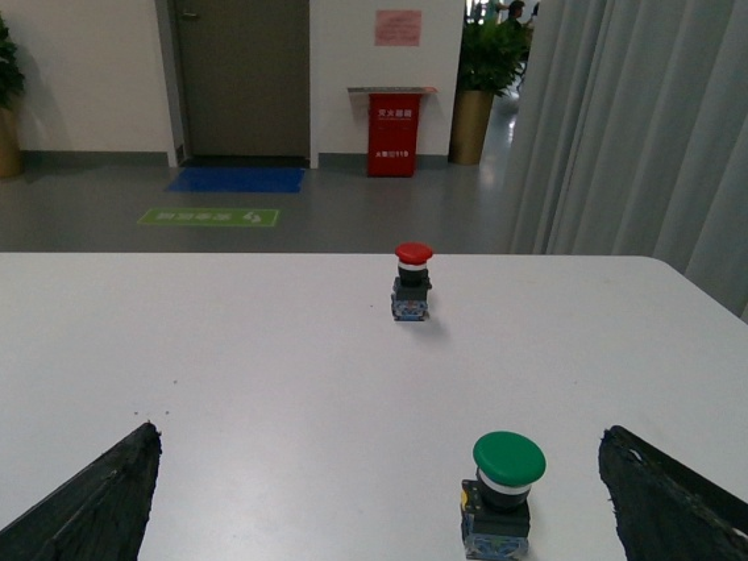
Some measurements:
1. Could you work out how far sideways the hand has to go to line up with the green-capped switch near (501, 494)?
7.6 cm to the right
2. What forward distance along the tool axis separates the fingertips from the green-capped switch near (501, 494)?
10.3 cm
